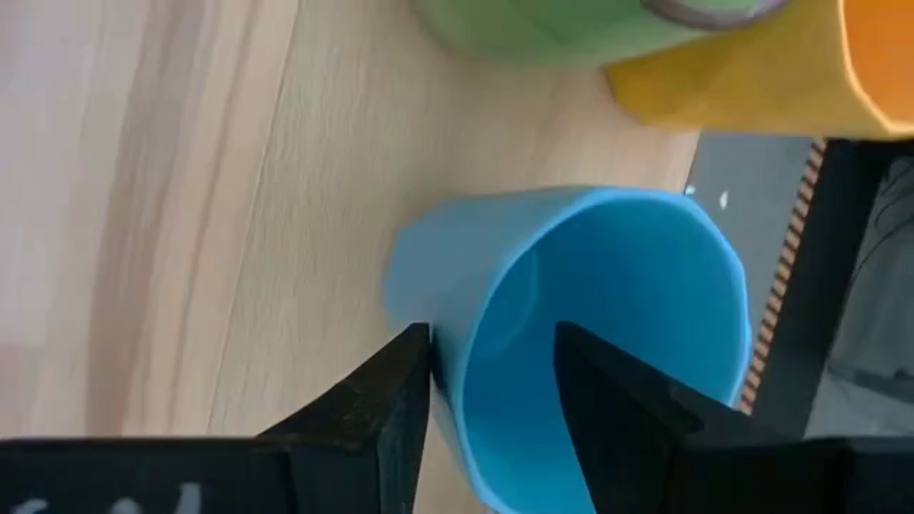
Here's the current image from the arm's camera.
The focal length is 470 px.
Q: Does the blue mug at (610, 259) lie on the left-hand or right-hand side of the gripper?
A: right
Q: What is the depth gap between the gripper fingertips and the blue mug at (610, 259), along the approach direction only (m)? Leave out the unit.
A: 0.044
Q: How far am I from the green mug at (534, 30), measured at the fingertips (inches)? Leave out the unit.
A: 3.2
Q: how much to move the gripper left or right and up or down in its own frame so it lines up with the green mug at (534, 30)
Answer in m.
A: right: 0.011 / up: 0.069
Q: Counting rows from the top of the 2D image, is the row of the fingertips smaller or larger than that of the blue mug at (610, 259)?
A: larger
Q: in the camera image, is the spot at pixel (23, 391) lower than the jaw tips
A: yes
